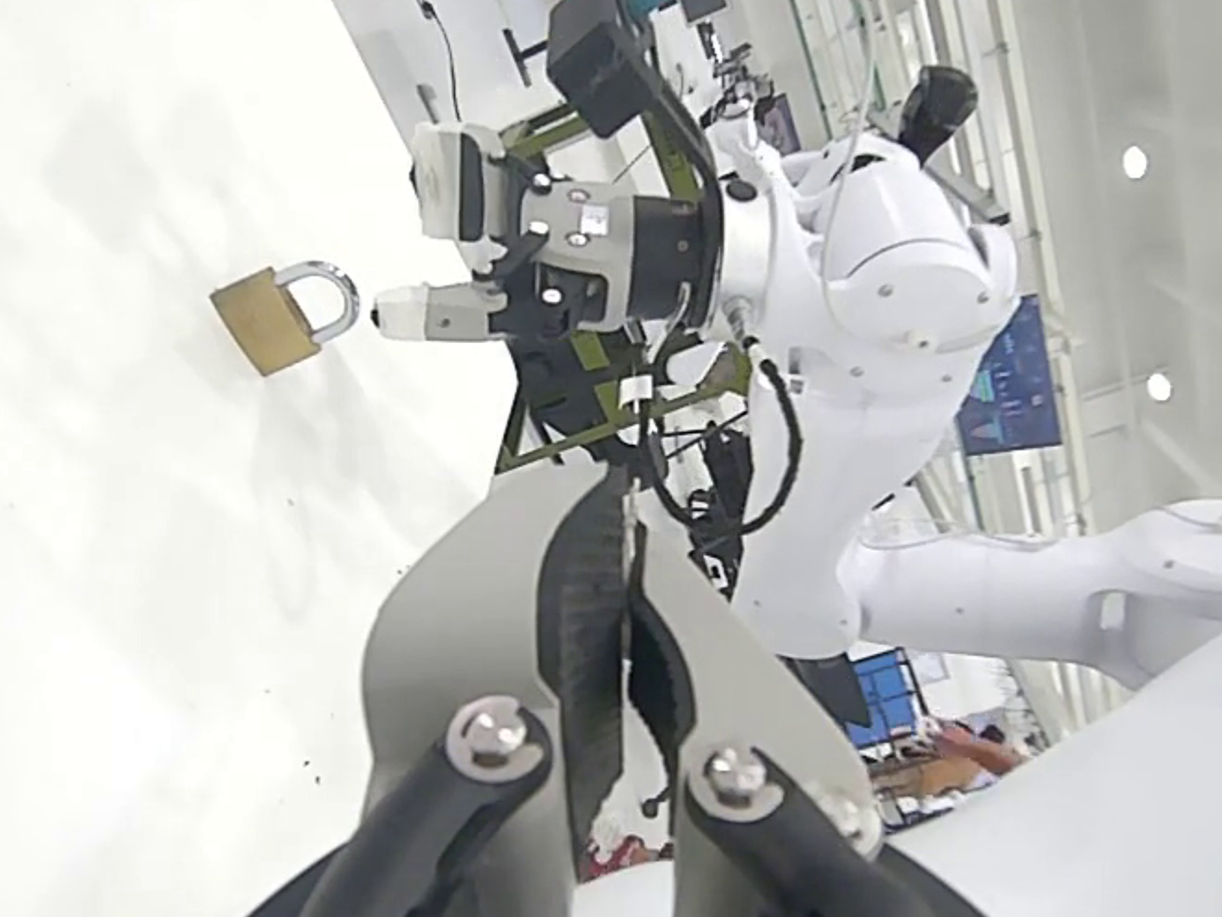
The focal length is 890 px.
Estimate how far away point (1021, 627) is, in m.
0.593
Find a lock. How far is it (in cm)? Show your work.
Position in the image: (254, 308)
Edges: (270, 267), (311, 356)
Size in pixels = √((311 - 270)² + (356 - 267)²) = 98 px
Actual size ≈ 4.4 cm
Depth = focal length · actual size / size in pixels = 890 · 4.4 / 98 = 40.0 cm
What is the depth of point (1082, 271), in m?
5.327
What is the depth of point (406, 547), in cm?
51.8
